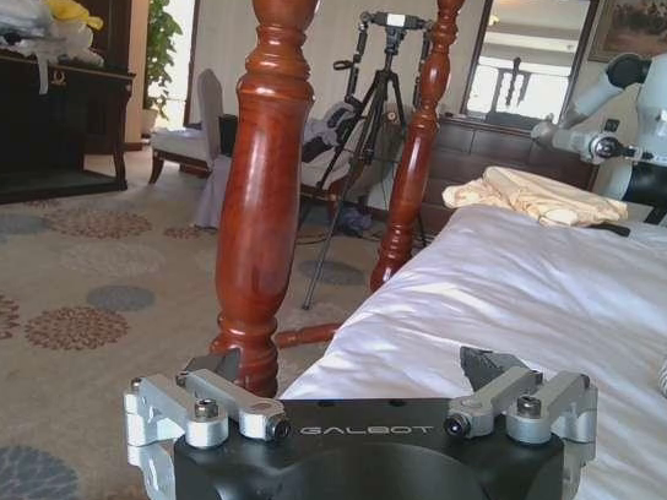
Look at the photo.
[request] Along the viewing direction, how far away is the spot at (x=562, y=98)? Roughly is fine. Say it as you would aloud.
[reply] Three hundred twenty-seven centimetres.
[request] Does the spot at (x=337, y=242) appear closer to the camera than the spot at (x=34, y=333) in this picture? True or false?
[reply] False.
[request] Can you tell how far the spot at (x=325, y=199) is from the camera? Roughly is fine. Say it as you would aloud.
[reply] Three hundred twenty-six centimetres.
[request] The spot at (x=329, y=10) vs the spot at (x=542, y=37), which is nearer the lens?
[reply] The spot at (x=542, y=37).
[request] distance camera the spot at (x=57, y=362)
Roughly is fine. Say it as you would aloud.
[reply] One hundred thirty-four centimetres.
